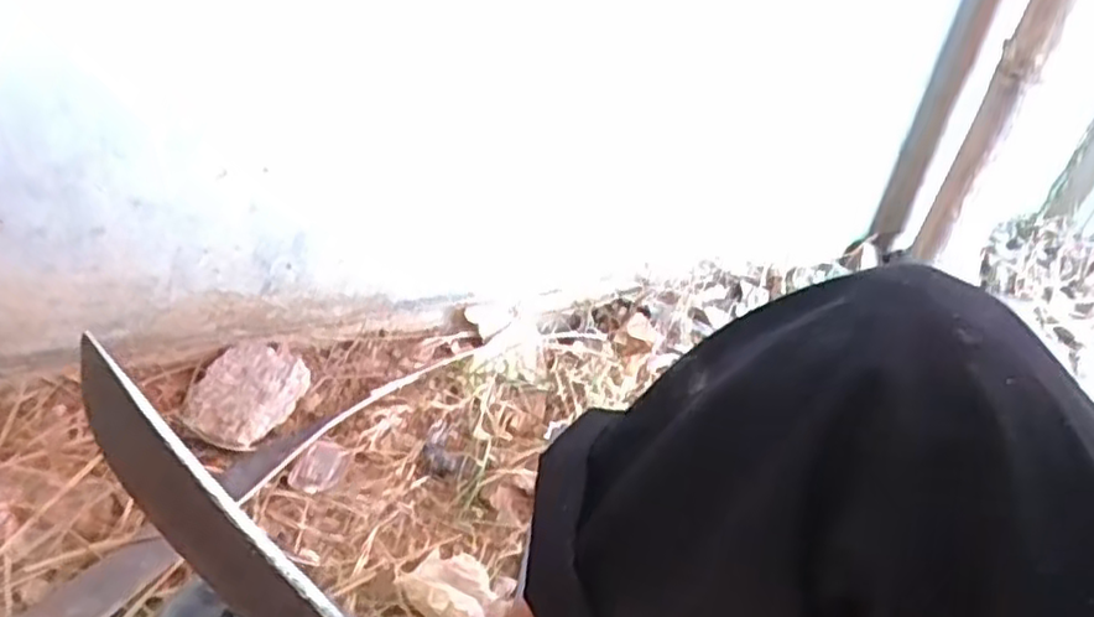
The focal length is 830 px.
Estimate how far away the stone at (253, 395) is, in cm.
79.4
